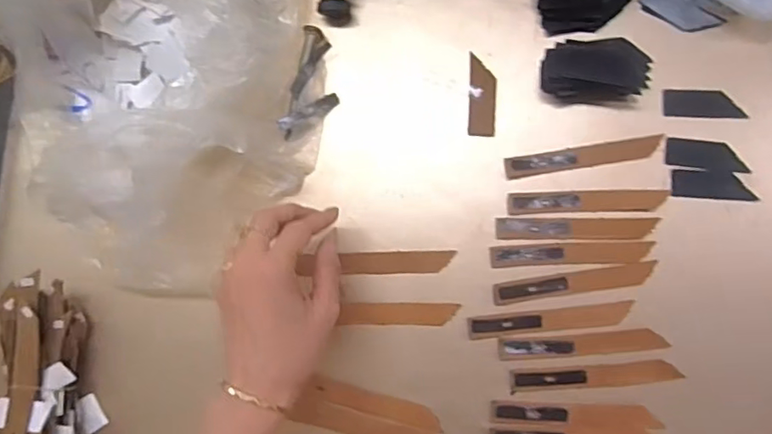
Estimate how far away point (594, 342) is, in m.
0.42
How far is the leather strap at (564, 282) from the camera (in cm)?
43.2
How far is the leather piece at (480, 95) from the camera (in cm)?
45.5
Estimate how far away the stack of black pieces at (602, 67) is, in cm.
43.8
